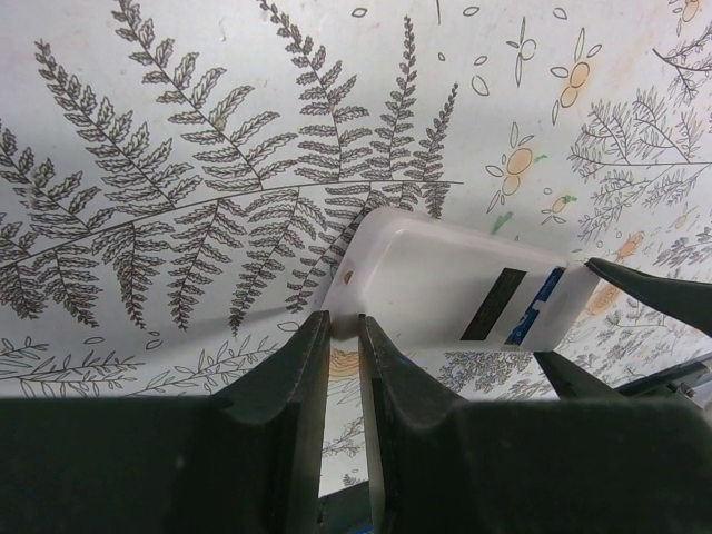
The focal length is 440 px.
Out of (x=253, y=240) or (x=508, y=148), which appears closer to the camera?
(x=253, y=240)

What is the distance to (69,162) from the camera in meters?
0.100

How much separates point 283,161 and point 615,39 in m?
0.135

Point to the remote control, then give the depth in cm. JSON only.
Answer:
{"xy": [434, 273], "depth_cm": 15.4}

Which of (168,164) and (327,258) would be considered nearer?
(168,164)

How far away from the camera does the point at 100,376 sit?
0.442 ft

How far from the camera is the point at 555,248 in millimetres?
218

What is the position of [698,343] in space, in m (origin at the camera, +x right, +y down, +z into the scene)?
(0.364, 0.075, 0.447)

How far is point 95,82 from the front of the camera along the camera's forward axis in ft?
0.309

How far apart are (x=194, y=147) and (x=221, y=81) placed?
0.058 ft

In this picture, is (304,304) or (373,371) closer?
(373,371)

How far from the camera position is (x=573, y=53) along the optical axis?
0.154 m

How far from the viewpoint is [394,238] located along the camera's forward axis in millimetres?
138

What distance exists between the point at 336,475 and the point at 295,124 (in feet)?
0.629

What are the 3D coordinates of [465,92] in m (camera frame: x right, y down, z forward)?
(0.039, -0.058, 0.142)

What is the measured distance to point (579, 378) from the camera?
0.659 ft

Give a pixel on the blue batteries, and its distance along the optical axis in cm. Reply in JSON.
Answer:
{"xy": [534, 317], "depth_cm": 19.9}

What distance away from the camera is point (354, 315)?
0.147 meters

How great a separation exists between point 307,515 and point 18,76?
0.348 feet
